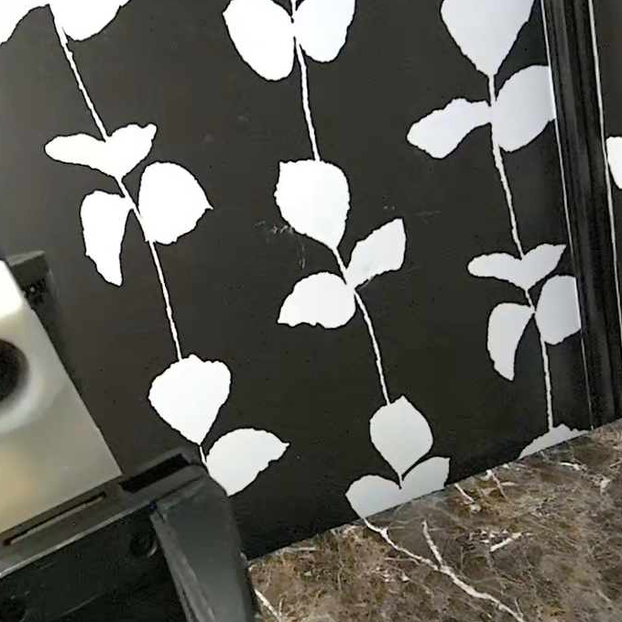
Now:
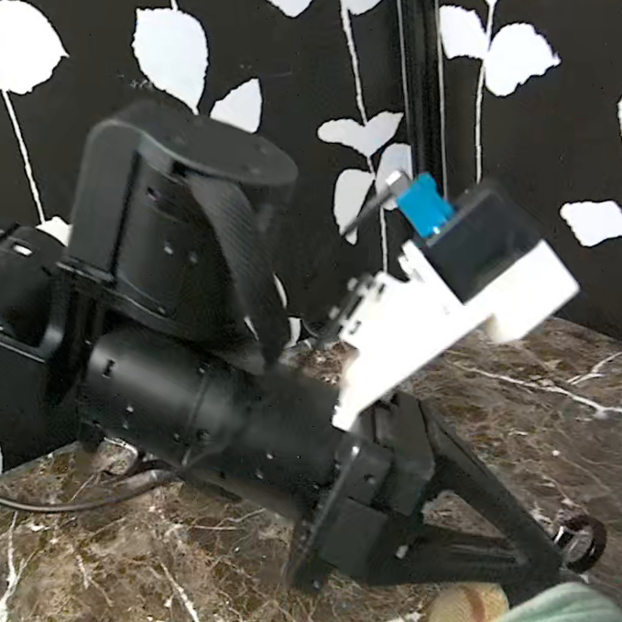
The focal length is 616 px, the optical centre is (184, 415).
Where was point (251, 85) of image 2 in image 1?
[394, 225]
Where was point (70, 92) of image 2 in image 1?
[213, 240]
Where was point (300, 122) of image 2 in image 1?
[447, 258]
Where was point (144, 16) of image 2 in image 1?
[286, 169]
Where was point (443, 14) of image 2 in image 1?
[611, 144]
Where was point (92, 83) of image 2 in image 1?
[234, 231]
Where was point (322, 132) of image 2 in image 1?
[473, 267]
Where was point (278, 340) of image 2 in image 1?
moved
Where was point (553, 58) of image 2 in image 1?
out of view
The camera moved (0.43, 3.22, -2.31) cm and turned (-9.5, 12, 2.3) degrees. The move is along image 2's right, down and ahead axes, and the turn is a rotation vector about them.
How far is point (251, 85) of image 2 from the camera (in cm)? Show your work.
Match in image 1: (394, 225)
Lens distortion: small, but non-square pixels can throw off triangulation
Estimated depth: about 71.3 cm
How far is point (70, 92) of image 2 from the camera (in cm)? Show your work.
Match in image 1: (213, 240)
Lens distortion: small, but non-square pixels can throw off triangulation
Estimated depth: about 65.8 cm
